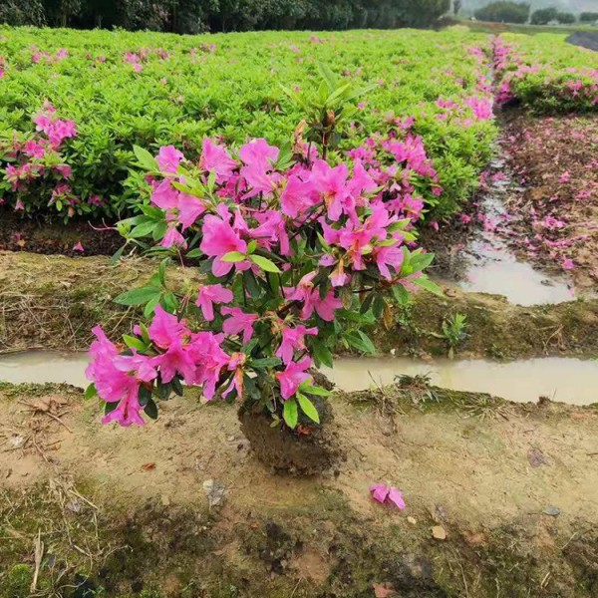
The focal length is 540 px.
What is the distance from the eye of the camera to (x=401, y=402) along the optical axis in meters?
3.07

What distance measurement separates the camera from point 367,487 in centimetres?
254

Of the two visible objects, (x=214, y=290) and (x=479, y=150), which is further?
(x=479, y=150)

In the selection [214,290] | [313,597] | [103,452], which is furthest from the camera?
[103,452]

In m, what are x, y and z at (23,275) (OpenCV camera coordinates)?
(-1.99, -0.17, 3.93)

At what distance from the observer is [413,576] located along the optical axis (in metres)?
2.21

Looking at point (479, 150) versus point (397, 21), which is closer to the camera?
point (479, 150)

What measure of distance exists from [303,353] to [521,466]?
1.50 metres

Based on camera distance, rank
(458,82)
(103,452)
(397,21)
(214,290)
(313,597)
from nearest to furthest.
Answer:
(214,290), (313,597), (103,452), (458,82), (397,21)

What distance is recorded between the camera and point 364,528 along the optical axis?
234 centimetres

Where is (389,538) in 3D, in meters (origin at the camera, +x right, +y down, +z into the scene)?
(0.38, 1.02, 2.32)

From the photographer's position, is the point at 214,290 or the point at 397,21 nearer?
the point at 214,290

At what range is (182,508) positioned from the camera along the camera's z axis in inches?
95.2

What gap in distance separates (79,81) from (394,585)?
21.1 feet

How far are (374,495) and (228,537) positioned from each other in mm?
670

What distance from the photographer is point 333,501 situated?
2449 mm

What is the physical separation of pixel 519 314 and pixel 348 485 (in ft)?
6.94

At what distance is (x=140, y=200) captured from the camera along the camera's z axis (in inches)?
164

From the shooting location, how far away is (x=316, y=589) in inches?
86.0

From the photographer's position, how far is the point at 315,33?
65.5 ft

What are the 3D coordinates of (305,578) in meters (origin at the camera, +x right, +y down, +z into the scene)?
(0.03, 1.13, 2.21)

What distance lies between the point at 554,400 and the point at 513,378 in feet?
0.94

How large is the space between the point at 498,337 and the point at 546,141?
6048 mm
